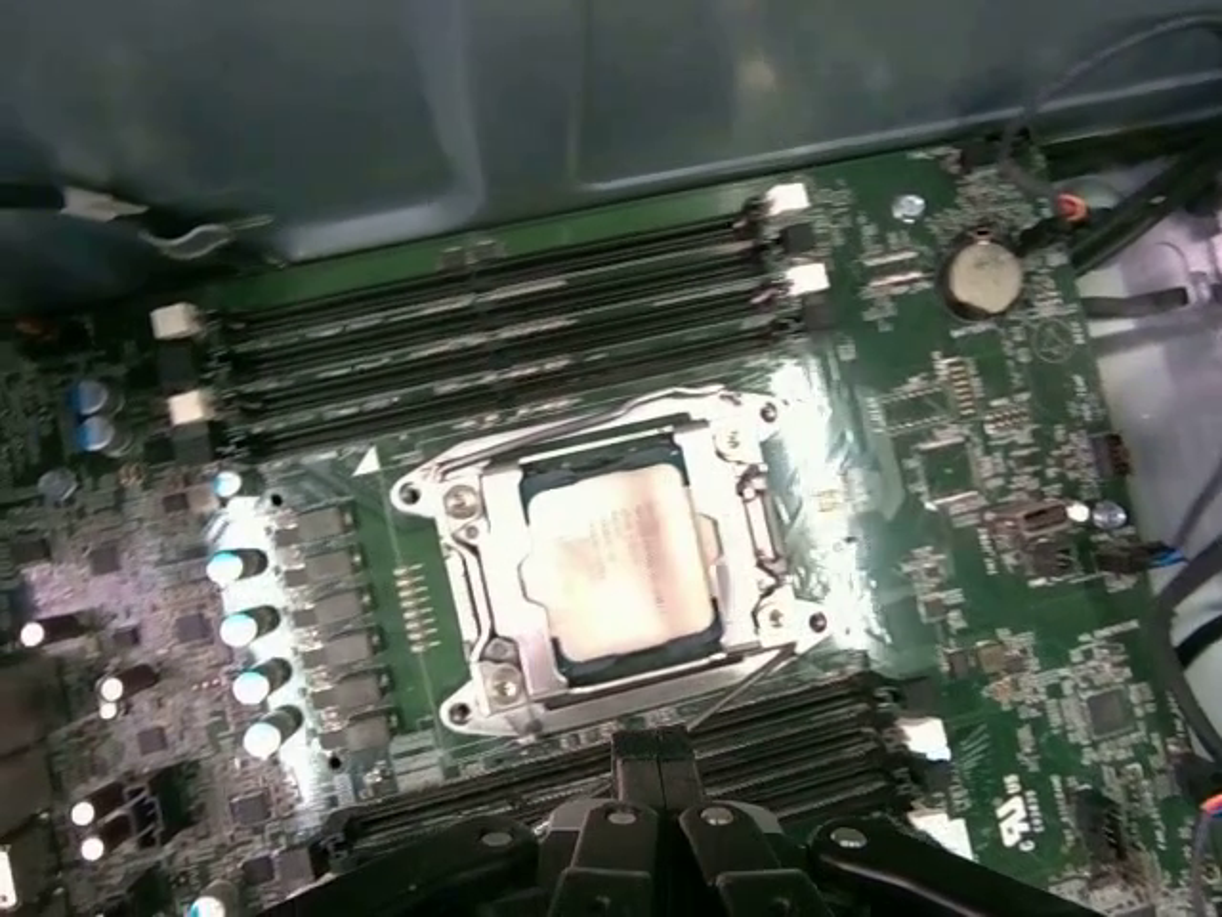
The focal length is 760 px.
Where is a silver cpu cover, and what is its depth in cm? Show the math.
Location: (638, 554)
Edges: (456, 597), (772, 525)
Apparent size = sqrt((772 - 456)**2 + (597 - 525)**2) = 324 px
Physical size ~ 8.1 cm
Distance from the camera = focal length * physical size / apparent size = 760 * 8.1 / 324 = 19.0 cm
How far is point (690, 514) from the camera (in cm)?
18.8
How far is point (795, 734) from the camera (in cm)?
19.2
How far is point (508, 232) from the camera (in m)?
0.20
